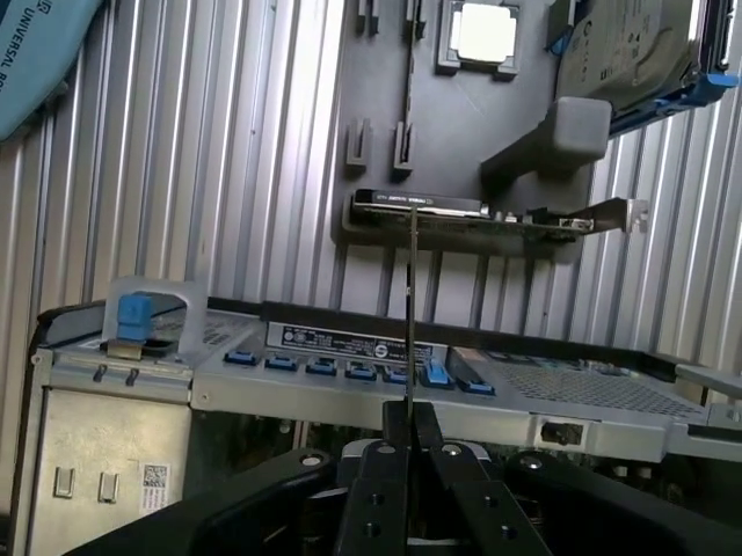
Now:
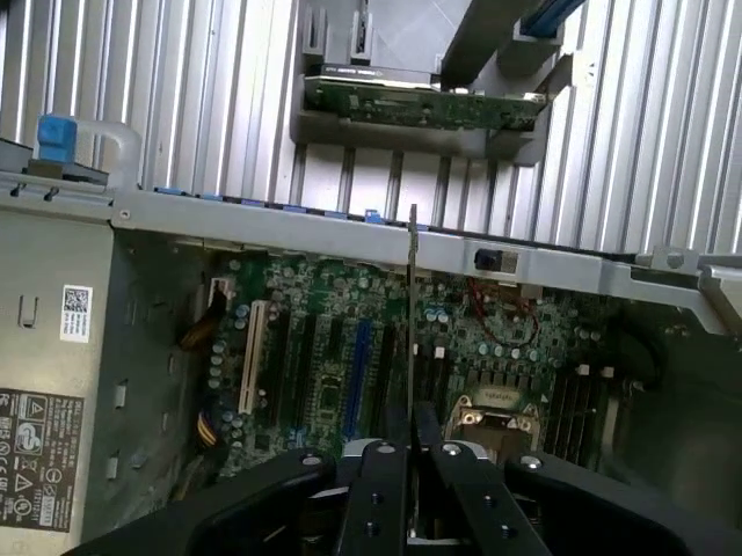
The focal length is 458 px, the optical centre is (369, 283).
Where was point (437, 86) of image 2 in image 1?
[485, 211]
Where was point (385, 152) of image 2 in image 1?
[425, 252]
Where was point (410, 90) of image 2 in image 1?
[460, 218]
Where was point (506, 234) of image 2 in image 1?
[541, 332]
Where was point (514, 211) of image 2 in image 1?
[550, 308]
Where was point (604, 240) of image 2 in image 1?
[638, 338]
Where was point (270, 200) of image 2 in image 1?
[311, 303]
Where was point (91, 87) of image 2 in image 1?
[134, 190]
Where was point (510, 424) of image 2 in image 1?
hidden
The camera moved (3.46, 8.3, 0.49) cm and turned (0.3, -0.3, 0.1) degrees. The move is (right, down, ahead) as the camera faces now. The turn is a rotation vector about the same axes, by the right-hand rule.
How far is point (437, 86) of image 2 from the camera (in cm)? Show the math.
Match in image 1: (485, 211)
Lens distortion: small
With the camera's turn undone = (485, 211) rotated by (-0.3, 0.3, -0.1) degrees = (487, 213)
Disparity in y = 213 - 86 = 127 px
Pixels from centre = 213 - 283 = -70 px
Depth = (focal length * move down - pixels from centre * move ahead) / disparity = (458 * 8.3 - (-70) * 0.49) / 127 = (3801.4 - (-34.3)) / 127 = 3835.7 / 127 = 30.2 cm
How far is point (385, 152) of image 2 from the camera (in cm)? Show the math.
Match in image 1: (425, 252)
Lens distortion: small
With the camera's turn undone = (425, 252) rotated by (-0.3, 0.3, -0.1) degrees = (427, 254)
Disparity in y = 254 - 152 = 102 px
Pixels from centre = 254 - 283 = -29 px
Depth = (focal length * move down - pixels from centre * move ahead) / disparity = (458 * 8.3 - (-29) * 0.49) / 102 = (3801.4 - (-14.21)) / 102 = 3815.61 / 102 = 37.4 cm
